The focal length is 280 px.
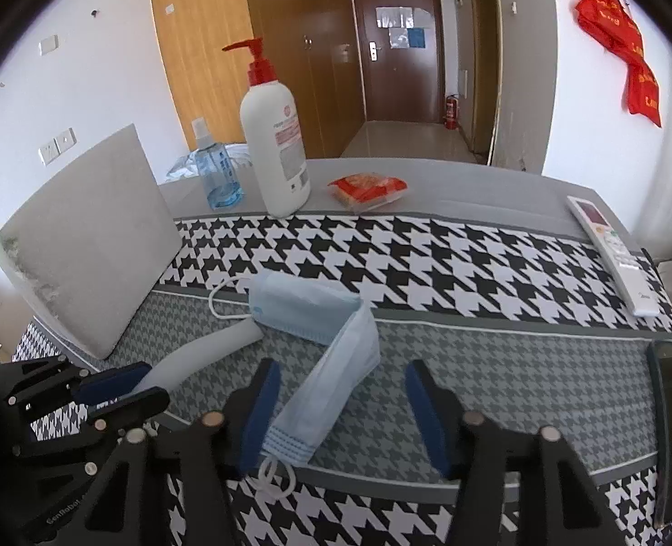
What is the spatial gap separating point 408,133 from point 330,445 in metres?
3.286

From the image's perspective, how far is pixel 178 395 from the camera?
161mm

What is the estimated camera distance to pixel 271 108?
8.81 inches

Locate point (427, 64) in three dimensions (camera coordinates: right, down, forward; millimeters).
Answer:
(1083, -2578, 2566)

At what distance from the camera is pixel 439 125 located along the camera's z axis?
3.023 m

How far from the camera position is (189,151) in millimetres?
1407

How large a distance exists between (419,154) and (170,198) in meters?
2.342

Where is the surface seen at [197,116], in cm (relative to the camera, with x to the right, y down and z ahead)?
(-76.9, -88.2, 123.5)

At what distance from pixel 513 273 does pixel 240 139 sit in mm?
1478

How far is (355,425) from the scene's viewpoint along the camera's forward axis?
13.8 centimetres

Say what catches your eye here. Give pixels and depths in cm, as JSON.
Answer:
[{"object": "cloth", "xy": [478, 265], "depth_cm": 21.4}]

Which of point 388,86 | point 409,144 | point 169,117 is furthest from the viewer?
point 388,86

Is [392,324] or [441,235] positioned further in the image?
[441,235]

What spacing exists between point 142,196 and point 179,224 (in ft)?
0.396

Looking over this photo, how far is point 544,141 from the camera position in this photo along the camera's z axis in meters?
0.844

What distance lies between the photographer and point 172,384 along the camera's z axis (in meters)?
0.136

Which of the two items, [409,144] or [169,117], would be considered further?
[409,144]

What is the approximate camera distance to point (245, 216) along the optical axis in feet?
1.052
